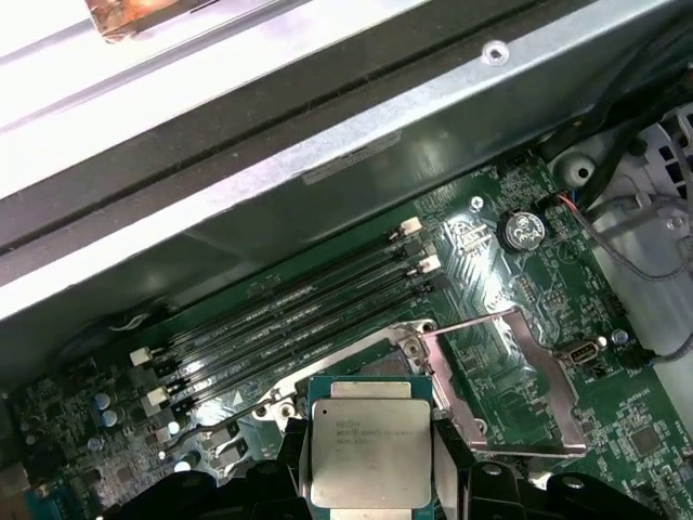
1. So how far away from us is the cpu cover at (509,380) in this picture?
218 mm
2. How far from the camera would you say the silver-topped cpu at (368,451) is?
143 mm
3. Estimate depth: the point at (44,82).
252 mm
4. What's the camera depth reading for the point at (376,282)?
219 mm
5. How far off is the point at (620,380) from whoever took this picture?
219 mm
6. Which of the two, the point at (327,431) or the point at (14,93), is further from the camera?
the point at (14,93)
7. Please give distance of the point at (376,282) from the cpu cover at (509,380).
85 mm
